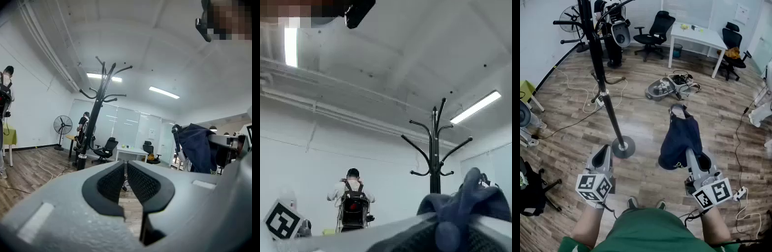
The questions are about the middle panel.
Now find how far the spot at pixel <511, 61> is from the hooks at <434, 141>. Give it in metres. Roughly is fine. In the real scene, the hooks at <434, 141> and the spot at pixel <511, 61> are separated by 2.86 m, point to point.
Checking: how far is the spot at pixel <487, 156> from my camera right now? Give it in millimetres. The spot at pixel <487, 156> has a depth from the camera of 2738 mm.
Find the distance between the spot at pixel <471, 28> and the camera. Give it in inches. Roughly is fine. The estimated depth of the spot at pixel <471, 28> from the camera is 75 in.
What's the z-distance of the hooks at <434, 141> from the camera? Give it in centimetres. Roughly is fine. The distance between the lens and the hooks at <434, 141> is 69 cm.
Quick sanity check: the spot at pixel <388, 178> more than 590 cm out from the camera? No
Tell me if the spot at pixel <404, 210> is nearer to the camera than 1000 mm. No
